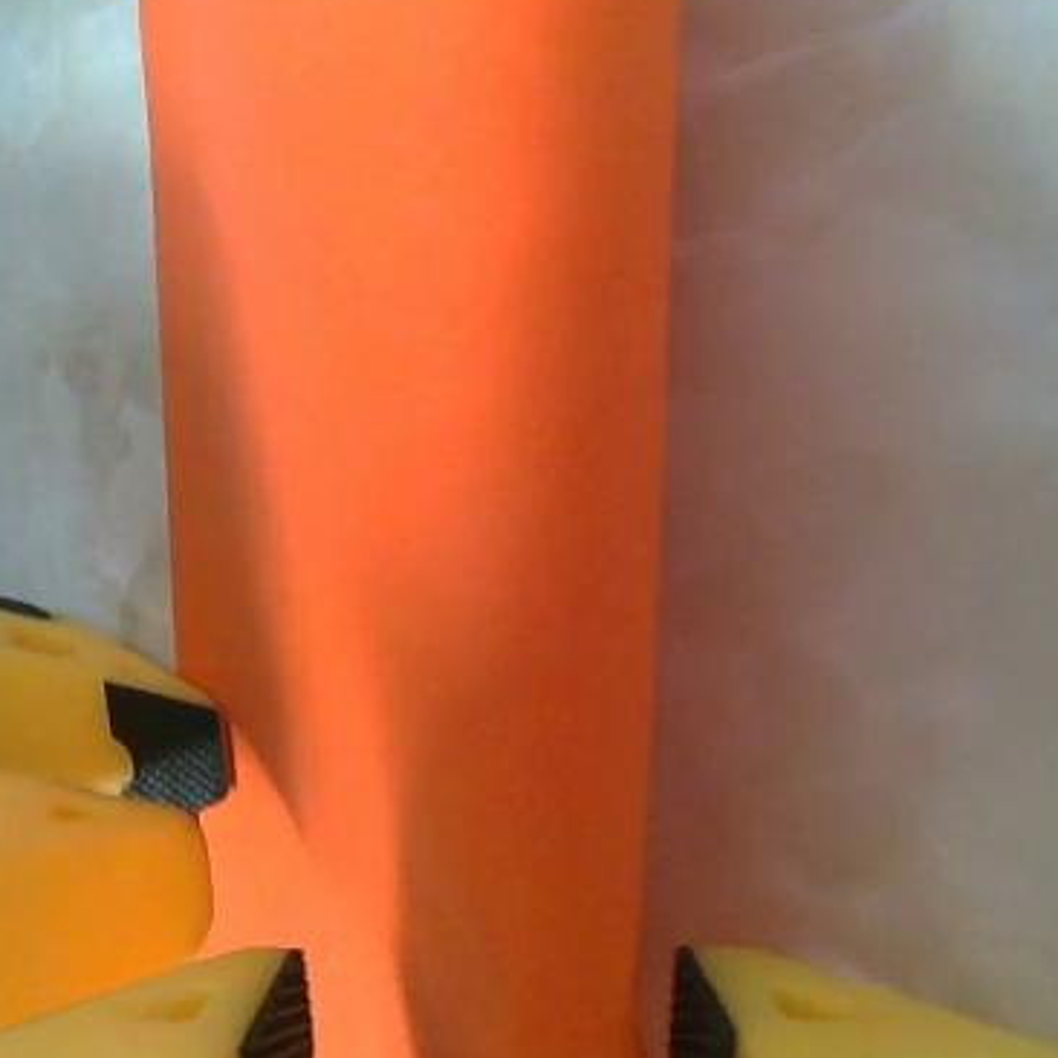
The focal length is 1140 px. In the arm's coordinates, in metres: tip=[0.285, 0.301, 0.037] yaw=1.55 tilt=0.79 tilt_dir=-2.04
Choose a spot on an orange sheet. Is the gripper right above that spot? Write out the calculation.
Orange sheet: at (411, 67)
Where the gripper would land: (582, 952)
Offset right in the picture ≈ -0.017 m
Offset up in the picture ≈ 0.079 m
Picture right, in the arm's axes = (cos(yaw), sin(yaw)) = (cos(1.55), sin(1.55)) = (0.021, 1.000)
Picture up, in the arm's axes = (-sin(yaw), cos(yaw)) = (-1.000, 0.021)
Move = offset right * picture right + offset up * picture up = -0.017 * (0.021, 1.000) + 0.079 * (-1.000, 0.021) = (-0.079, -0.015) m
Target = tip + move = (0.285, 0.301) + (-0.079, -0.015) = (0.206, 0.286) m
Length of the move = sqrt((-0.079)^2 + (-0.015)^2) = 0.080 m
Lined up (within 0.02 m)? 0.080 >= 0.02, so no
